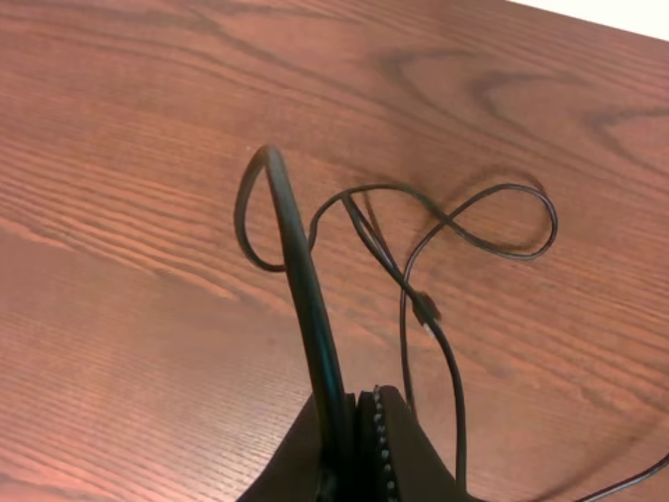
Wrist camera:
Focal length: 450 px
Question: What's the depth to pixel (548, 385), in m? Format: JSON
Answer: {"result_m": 0.370}

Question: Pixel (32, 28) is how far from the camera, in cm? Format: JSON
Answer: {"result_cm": 45.8}

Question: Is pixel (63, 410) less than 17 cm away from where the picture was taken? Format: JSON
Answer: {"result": false}

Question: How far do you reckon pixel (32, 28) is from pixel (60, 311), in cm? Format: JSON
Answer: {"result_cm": 28.4}

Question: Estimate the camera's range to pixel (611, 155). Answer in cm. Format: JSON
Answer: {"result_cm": 40.1}

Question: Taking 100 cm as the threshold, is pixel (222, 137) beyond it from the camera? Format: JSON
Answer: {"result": false}

